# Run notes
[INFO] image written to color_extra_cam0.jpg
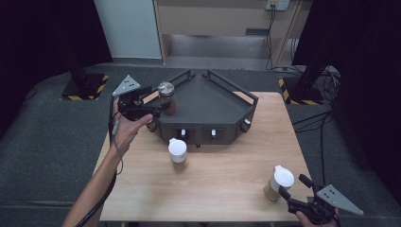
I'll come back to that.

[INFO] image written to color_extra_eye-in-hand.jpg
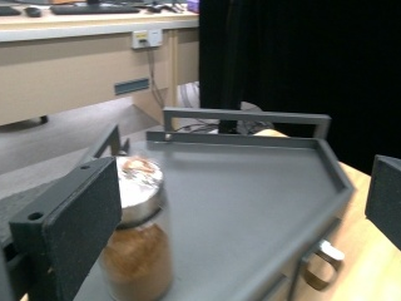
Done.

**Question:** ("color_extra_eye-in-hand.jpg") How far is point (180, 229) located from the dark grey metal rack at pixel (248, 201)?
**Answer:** 8.7 centimetres.

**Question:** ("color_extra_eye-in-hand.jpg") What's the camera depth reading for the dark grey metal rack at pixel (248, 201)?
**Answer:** 31.4 centimetres.

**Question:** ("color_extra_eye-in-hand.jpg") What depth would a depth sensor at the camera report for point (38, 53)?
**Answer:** 125.5 centimetres.

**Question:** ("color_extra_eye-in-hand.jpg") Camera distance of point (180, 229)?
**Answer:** 27.7 centimetres.

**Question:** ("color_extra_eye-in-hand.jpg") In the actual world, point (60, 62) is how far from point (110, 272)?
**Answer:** 138.0 centimetres.

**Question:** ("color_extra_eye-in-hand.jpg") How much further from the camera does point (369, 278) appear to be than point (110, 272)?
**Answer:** 18.2 centimetres.

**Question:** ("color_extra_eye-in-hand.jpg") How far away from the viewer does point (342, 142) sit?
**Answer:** 114.1 centimetres.

